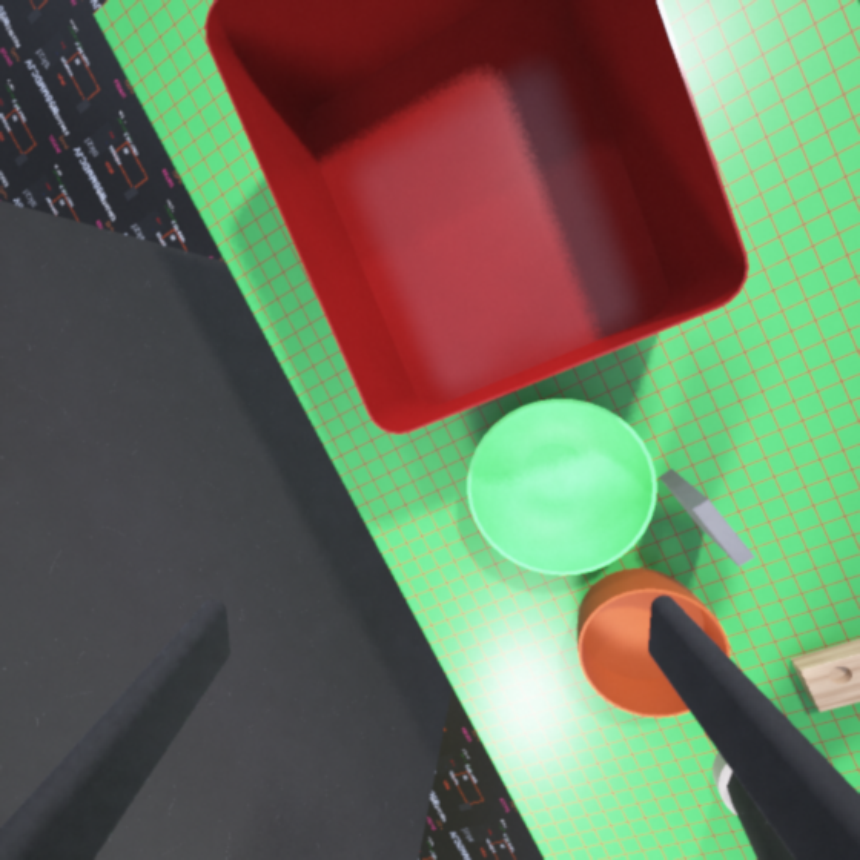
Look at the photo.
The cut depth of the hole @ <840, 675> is 8 mm.
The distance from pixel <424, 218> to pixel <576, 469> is 279 mm.
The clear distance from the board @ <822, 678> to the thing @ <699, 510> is 163 mm.
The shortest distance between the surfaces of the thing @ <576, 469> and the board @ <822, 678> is 208 mm.
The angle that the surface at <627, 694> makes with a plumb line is 5 degrees.
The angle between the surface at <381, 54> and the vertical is 0 degrees.
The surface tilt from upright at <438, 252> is 90 degrees.
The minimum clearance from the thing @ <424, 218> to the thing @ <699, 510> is 136 mm.
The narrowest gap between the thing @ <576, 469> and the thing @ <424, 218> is 24 mm.
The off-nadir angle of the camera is 15 degrees.
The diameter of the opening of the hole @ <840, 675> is 19 mm.
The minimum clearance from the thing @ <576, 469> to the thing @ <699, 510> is 15 mm.
